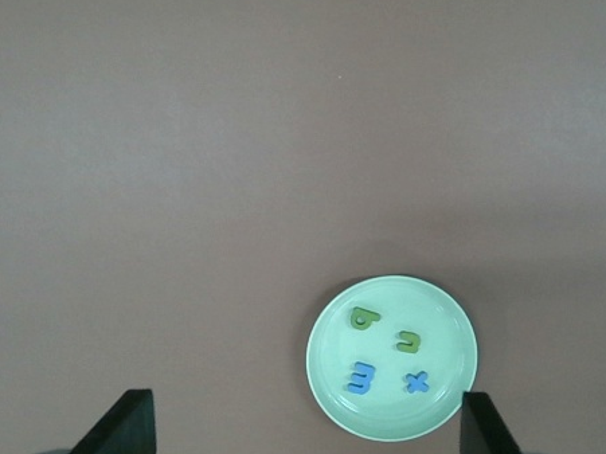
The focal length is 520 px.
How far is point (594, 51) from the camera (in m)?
0.612
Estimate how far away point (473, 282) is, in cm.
62.9
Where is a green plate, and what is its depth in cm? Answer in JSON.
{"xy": [391, 352], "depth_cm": 62.6}
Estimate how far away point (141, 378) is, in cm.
61.9
